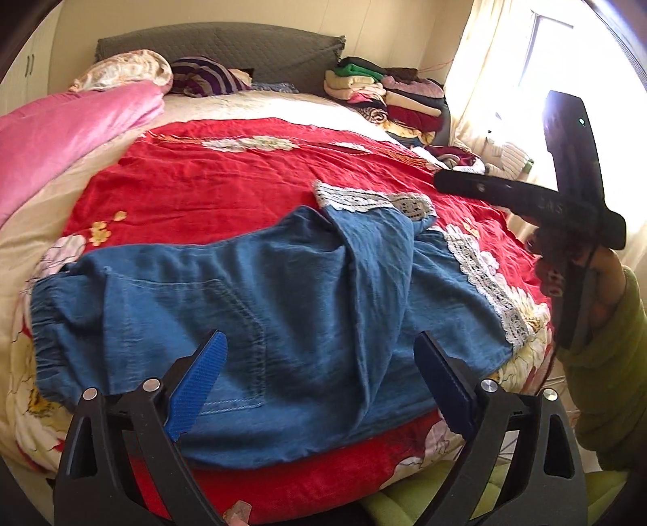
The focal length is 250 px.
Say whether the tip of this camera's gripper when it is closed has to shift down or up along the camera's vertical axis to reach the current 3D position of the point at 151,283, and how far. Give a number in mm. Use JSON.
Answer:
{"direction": "up", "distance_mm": 22}

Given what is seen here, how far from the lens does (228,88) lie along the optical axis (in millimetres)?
1133

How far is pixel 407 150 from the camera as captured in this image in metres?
0.784

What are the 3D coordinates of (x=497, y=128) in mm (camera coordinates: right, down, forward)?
(1405, -1099, 1369)

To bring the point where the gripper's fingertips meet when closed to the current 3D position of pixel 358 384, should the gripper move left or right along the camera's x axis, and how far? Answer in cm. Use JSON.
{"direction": "right", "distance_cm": 2.7}

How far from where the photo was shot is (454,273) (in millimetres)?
289

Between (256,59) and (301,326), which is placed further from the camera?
(256,59)

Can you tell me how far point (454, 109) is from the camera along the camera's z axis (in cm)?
146.1

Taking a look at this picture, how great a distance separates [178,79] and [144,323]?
1644 mm

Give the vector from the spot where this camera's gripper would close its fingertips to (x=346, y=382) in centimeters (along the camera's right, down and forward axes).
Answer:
(1.8, 4.8, 3.2)

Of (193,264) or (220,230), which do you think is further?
(220,230)

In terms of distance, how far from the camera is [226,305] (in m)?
0.171

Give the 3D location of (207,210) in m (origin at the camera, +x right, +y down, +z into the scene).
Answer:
(-0.133, -0.066, 0.264)

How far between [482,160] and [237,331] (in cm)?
208.0

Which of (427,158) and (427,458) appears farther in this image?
(427,158)

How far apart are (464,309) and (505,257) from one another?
251 millimetres

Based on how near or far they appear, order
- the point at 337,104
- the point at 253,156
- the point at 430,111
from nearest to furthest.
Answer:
the point at 253,156 < the point at 337,104 < the point at 430,111

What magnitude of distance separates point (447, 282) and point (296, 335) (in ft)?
0.599

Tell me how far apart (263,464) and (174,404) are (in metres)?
0.086

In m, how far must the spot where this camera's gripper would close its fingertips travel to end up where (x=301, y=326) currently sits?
0.047

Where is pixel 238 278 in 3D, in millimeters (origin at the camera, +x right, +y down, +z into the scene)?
(-64, 10, 186)

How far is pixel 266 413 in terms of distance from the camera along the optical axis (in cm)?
13.5

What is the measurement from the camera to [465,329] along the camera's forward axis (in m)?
0.222

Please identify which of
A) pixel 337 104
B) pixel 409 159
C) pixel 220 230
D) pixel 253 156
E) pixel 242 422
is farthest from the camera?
pixel 337 104

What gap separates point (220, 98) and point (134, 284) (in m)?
1.346

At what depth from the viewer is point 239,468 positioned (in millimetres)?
100

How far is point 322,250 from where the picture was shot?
0.770ft
